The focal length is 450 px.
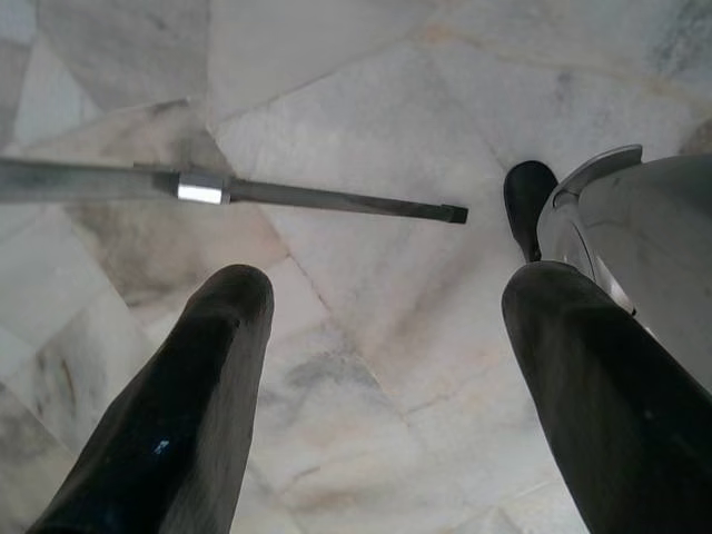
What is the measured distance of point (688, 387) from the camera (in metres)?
0.061

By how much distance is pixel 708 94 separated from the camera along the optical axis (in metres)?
0.519

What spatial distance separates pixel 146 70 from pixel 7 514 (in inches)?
36.44

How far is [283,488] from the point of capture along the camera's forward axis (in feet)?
2.385

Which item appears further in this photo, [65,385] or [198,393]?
[65,385]

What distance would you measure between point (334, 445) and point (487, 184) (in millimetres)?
456

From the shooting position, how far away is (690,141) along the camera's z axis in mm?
530

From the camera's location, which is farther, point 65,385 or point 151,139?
point 65,385

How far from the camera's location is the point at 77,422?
2.690ft

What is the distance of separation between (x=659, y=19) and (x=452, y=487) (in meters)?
0.676

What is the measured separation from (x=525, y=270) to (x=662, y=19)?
60.7cm

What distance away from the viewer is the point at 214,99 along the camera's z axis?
2.122ft

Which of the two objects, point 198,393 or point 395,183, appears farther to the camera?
point 395,183

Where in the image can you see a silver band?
(201,191)

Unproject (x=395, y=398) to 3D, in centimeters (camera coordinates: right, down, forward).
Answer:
(5.8, 19.6, 65.8)

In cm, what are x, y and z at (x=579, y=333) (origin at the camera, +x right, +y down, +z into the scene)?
(3.7, 1.1, 7.3)

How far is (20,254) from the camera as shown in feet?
2.582

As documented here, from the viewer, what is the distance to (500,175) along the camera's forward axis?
58.0cm
